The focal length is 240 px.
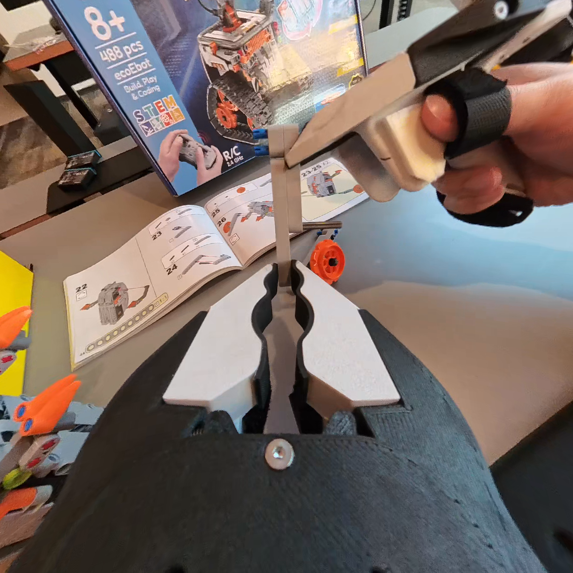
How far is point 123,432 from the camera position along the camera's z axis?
0.058m

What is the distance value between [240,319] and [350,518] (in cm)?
6.4

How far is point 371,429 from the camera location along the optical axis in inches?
2.28

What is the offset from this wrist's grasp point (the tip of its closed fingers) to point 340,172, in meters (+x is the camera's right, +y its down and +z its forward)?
(0.069, -0.130, 0.153)

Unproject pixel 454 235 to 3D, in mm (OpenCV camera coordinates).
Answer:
(162, -49, 231)

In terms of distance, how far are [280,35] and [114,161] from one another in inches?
13.65

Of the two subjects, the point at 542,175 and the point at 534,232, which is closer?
the point at 542,175

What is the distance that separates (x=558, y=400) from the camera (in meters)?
0.153

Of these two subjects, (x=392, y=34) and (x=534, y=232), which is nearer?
(x=534, y=232)

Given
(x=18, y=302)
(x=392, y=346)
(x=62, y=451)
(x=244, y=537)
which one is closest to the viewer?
(x=244, y=537)

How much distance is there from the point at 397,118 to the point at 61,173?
585 millimetres

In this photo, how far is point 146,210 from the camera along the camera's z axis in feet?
1.106

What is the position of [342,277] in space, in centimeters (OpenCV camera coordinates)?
(5.3, -0.8, 22.7)

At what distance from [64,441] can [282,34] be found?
16.77 inches

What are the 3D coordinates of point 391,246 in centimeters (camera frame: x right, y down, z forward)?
(10.4, -3.9, 23.6)

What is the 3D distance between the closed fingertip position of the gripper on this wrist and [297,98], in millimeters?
282

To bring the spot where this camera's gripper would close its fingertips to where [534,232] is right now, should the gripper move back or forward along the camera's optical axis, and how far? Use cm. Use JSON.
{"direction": "forward", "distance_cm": 6.6}

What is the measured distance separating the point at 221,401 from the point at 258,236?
0.693 feet

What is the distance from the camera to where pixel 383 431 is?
5.7cm

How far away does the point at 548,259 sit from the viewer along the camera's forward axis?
0.666 ft

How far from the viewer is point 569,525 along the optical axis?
0.111 meters

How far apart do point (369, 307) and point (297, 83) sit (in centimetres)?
29.9

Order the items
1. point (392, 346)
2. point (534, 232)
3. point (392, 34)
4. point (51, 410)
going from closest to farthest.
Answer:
point (392, 346), point (51, 410), point (534, 232), point (392, 34)

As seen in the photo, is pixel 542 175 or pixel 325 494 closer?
pixel 325 494

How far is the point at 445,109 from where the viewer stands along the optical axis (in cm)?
10.9

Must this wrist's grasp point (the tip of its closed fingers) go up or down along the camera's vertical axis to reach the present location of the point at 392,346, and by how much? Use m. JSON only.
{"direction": "down", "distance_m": 0.034}

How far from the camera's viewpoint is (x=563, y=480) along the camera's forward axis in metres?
0.120
